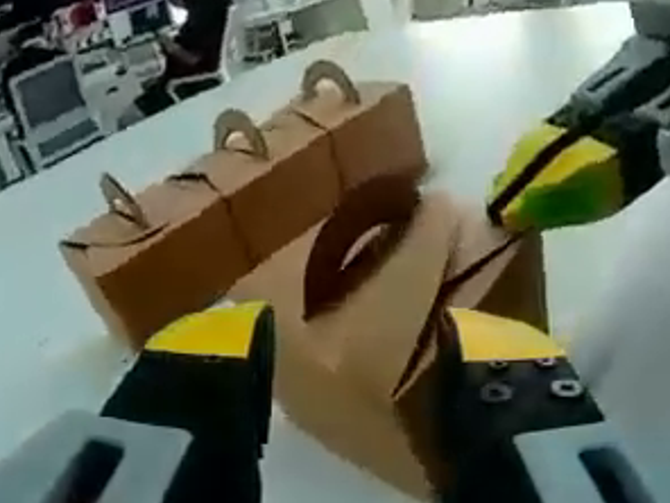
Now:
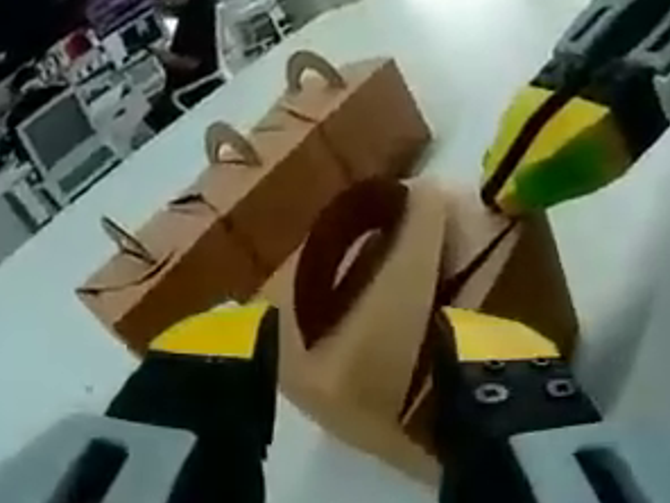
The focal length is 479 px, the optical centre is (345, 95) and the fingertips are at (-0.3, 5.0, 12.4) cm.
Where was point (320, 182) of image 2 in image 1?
[318, 186]
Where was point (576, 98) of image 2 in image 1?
[587, 137]
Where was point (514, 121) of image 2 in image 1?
[526, 150]
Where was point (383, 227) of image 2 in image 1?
[394, 223]
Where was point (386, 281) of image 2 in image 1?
[390, 273]
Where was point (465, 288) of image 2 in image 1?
[458, 293]
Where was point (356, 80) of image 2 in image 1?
[370, 98]
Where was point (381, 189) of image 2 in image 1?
[397, 189]
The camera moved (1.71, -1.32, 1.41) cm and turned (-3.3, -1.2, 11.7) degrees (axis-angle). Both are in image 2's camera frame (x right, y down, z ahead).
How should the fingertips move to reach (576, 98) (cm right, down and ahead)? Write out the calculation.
Match in image 1: (587, 137)
Lens distortion: large, but it mostly cancels out here
Without the rotation = (587, 137) rotated by (3.3, 1.2, -11.7) degrees = (600, 58)
Parallax in y = 58 - 98 = -40 px
Pixels from centre = 58 - 95 = -37 px
Depth = (focal length * move down - pixels from centre * move ahead) / parallax = (479 * (-1.32) - (-37) * 1.41) / (-40) = (-632.28 - (-52.17)) / (-40) = -580.11 / (-40) = 14.5 cm
Right of the camera: about 7.6 cm
Down from the camera: about 0.1 cm
From the fingertips = (right, down, depth) - fingertips = (7.6, 0.1, 14.5) - (-0.3, 5.0, 12.4) = (7.9, -4.9, 2.1) cm
Between the fingers? no
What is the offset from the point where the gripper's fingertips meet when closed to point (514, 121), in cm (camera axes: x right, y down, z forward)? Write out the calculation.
Match in image 1: (526, 150)
Lens distortion: small
Without the rotation = (526, 150) rotated by (3.3, 1.2, -11.7) degrees = (542, 84)
Parallax in y = 84 - 121 = -37 px
Pixels from centre = 84 - 95 = -11 px
Depth = (focal length * move down - pixels from centre * move ahead) / parallax = (479 * (-1.32) - (-11) * 1.41) / (-37) = (-632.28 - (-15.51)) / (-37) = -616.77 / (-37) = 16.7 cm
Right of the camera: about 6.2 cm
Down from the camera: about 0.9 cm
From the fingertips = (right, down, depth) - fingertips = (6.2, 0.9, 16.7) - (-0.3, 5.0, 12.4) = (6.5, -4.1, 4.3) cm
Between the fingers? no
